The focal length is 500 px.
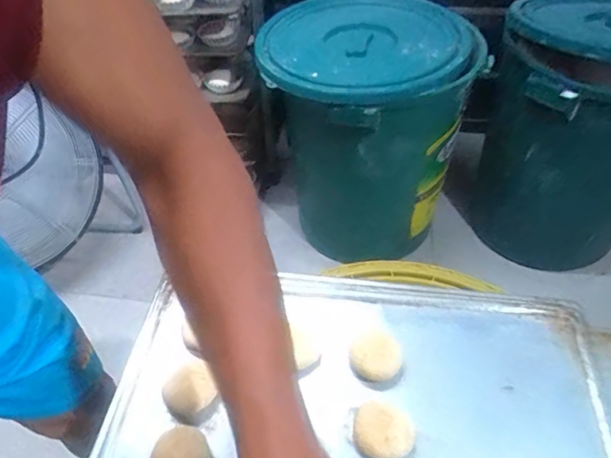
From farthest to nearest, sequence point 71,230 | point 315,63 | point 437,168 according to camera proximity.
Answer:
point 71,230 → point 437,168 → point 315,63

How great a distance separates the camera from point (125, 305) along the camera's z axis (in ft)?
4.083

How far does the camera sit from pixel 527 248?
1.321 meters

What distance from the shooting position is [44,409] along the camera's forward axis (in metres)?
0.565

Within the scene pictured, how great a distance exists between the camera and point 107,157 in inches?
50.94

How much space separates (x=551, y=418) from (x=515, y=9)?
1.042m

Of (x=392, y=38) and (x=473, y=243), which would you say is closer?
(x=392, y=38)

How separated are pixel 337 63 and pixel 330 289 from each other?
54.4 cm

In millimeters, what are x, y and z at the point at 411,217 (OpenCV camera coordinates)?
(261, -29, 1257)

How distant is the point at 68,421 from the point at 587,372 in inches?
23.67

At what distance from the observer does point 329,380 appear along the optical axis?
0.500 metres

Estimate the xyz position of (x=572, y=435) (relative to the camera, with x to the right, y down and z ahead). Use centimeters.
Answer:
(23.5, 18.2, 45.3)

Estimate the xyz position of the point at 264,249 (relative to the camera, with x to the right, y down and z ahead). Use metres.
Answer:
(-0.027, 0.014, 0.330)

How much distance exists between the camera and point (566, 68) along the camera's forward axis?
964 mm

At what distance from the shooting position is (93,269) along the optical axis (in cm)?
131.6

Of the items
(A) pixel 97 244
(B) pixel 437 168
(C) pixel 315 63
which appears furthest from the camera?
(A) pixel 97 244

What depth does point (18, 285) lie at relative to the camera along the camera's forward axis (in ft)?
1.675

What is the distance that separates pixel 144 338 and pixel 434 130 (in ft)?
2.378

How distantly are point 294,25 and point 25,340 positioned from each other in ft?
2.718

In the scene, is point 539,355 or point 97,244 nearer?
point 539,355

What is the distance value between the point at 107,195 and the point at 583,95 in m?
1.174

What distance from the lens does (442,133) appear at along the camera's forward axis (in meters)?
1.043

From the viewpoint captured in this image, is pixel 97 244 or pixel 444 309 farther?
pixel 97 244
